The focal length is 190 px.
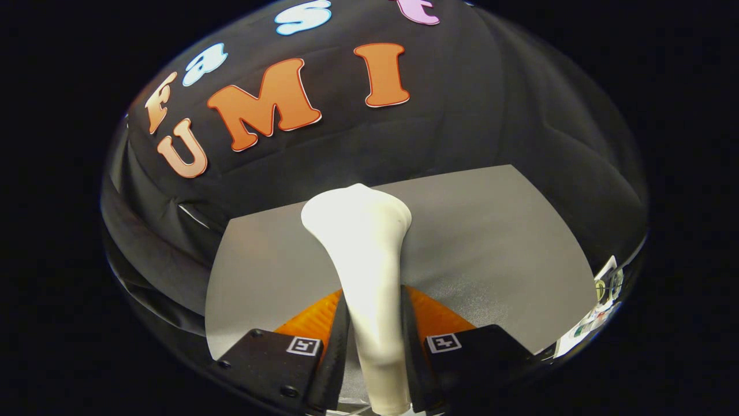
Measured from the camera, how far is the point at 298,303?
0.147 meters

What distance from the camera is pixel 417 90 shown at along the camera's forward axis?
54.7cm

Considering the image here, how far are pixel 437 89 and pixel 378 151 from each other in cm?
39.3

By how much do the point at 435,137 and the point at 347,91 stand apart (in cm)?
42.4

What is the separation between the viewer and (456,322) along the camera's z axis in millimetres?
81

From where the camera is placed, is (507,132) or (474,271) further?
(507,132)

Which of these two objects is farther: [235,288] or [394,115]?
[394,115]

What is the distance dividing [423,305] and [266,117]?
0.710m

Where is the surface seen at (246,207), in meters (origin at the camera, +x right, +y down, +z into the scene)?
(-0.592, -0.046, 0.734)

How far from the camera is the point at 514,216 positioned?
17.7 centimetres

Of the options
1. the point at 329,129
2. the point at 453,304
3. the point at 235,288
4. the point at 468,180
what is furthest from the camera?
the point at 329,129

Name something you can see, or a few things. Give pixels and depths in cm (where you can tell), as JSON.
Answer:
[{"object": "white garment steamer", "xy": [369, 271]}, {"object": "grey table", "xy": [491, 242], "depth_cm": 16.2}]

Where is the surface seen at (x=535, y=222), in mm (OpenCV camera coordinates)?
(192, 9, 165)

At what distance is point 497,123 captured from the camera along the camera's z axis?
68.8 cm

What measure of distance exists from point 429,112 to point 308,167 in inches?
21.42

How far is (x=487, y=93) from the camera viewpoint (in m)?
0.560

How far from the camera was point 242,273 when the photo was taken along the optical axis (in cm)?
17.4

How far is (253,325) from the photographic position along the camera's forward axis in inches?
5.10
